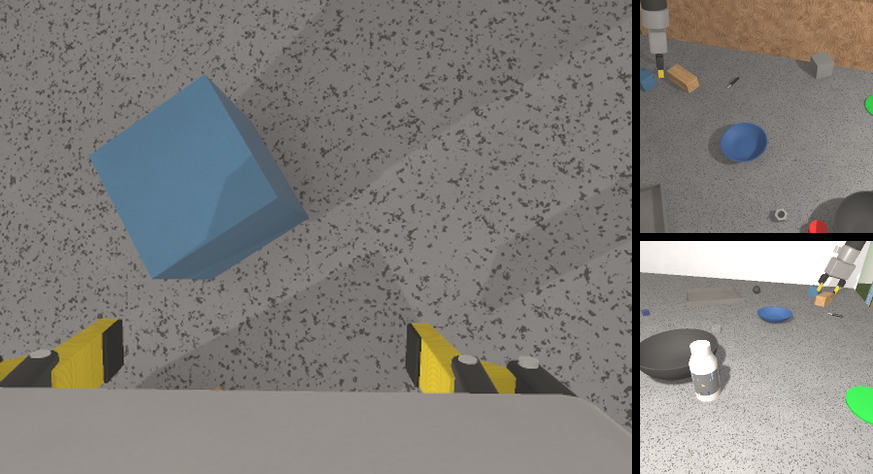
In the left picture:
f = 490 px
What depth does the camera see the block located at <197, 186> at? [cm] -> 14.7
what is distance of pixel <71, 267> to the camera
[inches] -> 8.1
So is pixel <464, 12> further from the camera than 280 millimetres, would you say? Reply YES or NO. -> NO
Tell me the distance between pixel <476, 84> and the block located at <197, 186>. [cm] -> 10.8
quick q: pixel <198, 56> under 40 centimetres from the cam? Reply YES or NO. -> YES
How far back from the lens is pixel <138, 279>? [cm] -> 19.8
